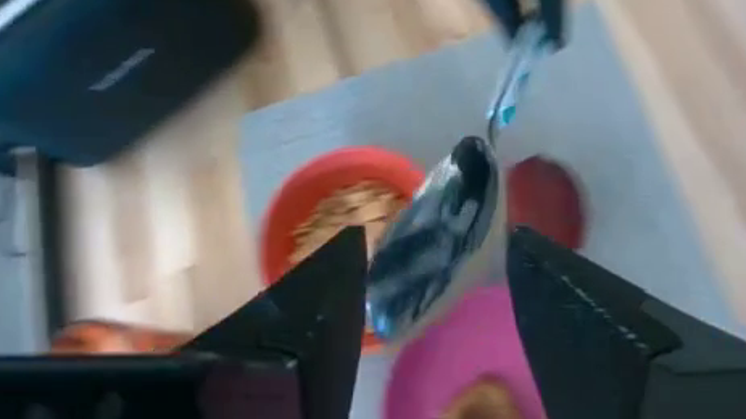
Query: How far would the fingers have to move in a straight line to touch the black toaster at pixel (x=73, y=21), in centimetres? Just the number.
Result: 39.2
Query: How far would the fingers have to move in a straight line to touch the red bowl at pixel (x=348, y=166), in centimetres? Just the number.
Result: 31.7
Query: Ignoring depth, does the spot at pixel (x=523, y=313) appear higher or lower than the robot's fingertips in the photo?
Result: lower
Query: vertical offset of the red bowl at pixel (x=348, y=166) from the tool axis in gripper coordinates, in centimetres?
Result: 9.7 down
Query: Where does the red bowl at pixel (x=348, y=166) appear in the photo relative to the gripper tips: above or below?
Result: above
